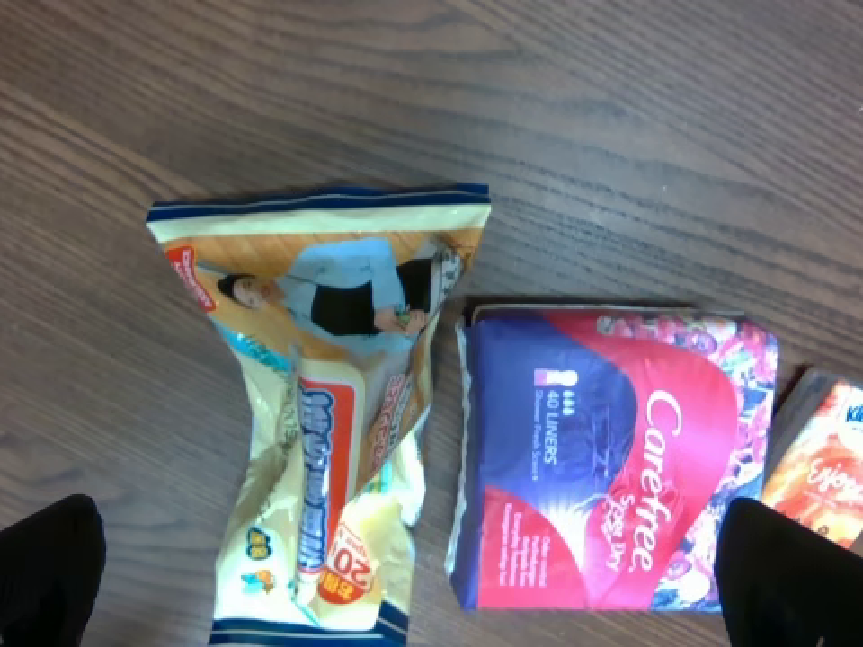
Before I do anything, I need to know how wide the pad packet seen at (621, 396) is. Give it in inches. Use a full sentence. The pad packet seen at (621, 396) has a width of 4.7 in.
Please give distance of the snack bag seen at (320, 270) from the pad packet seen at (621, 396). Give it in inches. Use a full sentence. A straight line from the snack bag seen at (320, 270) to the pad packet seen at (621, 396) would be 4.9 in long.
